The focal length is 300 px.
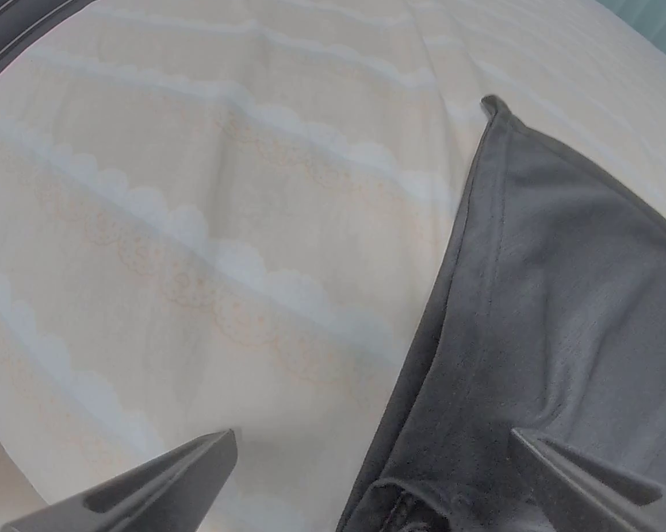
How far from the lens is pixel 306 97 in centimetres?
16.2

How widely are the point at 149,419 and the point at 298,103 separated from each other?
16.7 cm

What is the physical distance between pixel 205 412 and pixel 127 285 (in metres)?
0.062

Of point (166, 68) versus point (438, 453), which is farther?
point (166, 68)

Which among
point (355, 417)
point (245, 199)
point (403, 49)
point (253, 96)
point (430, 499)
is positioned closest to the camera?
point (430, 499)

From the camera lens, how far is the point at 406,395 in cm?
9.6

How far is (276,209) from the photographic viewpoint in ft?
0.431

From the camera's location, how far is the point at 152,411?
9.6 centimetres

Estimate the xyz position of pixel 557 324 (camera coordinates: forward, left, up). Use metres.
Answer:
(0.103, -0.095, -0.024)

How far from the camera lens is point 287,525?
8.3 cm

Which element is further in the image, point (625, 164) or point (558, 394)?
point (625, 164)

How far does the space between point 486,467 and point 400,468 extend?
0.102 feet

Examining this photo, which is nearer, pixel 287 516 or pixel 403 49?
pixel 287 516

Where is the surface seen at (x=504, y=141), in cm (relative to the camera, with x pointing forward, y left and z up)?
(14.7, -9.5, 7.4)

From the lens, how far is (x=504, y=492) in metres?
0.076

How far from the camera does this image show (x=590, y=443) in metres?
0.084

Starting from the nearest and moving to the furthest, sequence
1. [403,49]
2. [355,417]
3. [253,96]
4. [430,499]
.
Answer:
[430,499]
[355,417]
[253,96]
[403,49]

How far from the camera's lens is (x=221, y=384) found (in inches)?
4.02

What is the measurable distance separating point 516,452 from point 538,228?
10.2 cm

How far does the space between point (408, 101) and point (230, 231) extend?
0.414 ft

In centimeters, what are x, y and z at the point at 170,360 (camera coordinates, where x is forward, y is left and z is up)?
(10.4, 6.2, -3.4)

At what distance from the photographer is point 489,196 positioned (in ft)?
0.423

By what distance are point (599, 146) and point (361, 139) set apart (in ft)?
0.651
